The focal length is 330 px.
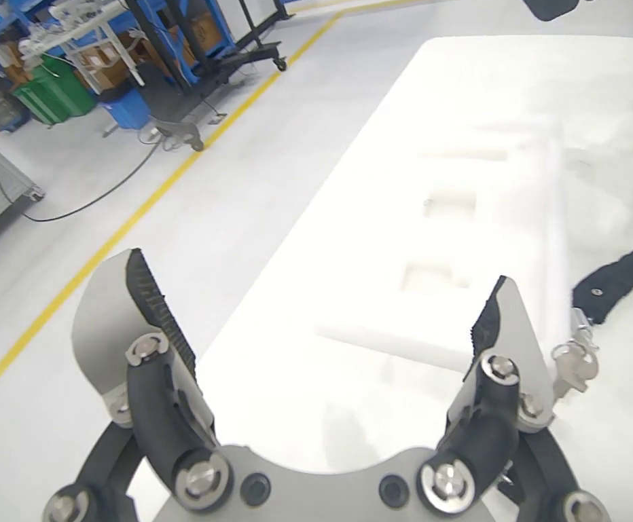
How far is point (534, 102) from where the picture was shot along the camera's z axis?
17.05 inches

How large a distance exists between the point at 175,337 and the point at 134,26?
281.5 centimetres

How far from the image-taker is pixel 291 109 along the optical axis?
1.956 meters

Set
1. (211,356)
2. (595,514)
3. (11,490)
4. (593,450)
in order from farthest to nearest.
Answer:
(11,490), (211,356), (593,450), (595,514)

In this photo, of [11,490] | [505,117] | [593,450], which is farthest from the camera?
[11,490]

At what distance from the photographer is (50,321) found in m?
1.439

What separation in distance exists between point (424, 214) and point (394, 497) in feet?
1.002

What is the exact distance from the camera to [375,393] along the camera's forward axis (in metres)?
0.264

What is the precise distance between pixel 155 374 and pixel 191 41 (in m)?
2.745

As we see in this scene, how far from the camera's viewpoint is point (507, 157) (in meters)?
0.346

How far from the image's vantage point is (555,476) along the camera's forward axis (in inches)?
2.69

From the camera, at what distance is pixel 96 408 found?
1064 mm

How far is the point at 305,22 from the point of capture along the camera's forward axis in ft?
9.806

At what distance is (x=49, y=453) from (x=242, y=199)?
3.828 feet

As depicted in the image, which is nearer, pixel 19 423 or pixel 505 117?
pixel 505 117

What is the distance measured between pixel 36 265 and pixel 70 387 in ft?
3.329

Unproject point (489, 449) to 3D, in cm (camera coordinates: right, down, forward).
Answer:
(3.6, 4.0, 6.5)

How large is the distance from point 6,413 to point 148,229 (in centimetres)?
93.2

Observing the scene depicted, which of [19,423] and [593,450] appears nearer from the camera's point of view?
[593,450]

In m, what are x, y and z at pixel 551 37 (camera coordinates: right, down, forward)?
(0.407, -0.388, 0.522)

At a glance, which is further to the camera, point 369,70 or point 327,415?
point 369,70

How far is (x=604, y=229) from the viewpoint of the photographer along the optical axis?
297 millimetres

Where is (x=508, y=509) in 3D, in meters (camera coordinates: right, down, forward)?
(0.125, 0.162, 0.197)
